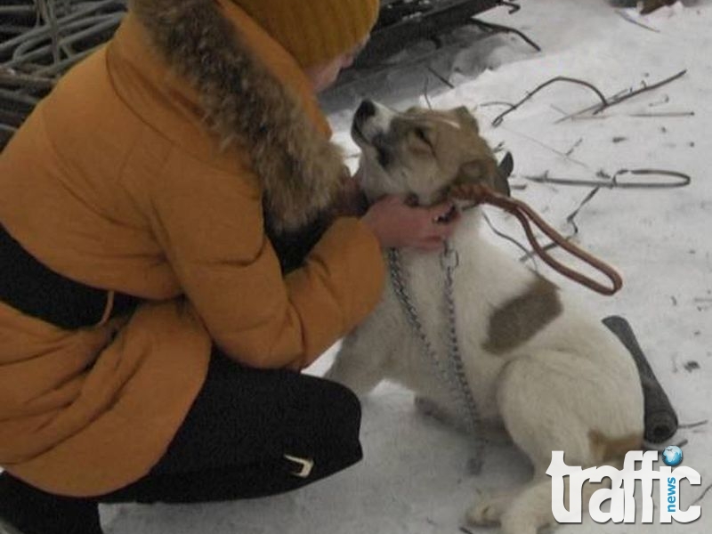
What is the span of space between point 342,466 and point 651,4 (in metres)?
3.67

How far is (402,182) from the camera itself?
234 cm

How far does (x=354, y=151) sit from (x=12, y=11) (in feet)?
4.95

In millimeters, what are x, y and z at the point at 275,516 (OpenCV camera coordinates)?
(-184, 571, 2359)

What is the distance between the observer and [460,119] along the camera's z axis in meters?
2.45

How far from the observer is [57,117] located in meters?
1.88

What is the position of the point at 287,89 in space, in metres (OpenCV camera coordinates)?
(-0.12, -0.32, 1.84)

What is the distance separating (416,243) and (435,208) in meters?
0.09

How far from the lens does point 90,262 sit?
189 cm

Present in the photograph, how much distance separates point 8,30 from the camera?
4188 mm

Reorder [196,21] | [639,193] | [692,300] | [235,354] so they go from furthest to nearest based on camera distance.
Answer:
[639,193] → [692,300] → [235,354] → [196,21]

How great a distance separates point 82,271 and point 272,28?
1.85 feet

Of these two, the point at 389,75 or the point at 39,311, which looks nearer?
the point at 39,311

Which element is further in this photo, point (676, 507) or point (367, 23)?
point (676, 507)

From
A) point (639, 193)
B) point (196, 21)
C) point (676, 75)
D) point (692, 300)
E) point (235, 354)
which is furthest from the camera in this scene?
point (676, 75)

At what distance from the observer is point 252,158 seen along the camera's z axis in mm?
1854

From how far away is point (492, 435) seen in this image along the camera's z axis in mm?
2551

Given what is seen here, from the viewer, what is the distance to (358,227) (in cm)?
218

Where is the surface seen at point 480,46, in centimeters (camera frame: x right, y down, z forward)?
(60, -106, 498)

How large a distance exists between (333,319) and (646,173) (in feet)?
6.45

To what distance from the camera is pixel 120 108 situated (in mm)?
1818

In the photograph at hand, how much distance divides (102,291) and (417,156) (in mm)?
777

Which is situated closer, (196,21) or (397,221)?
(196,21)
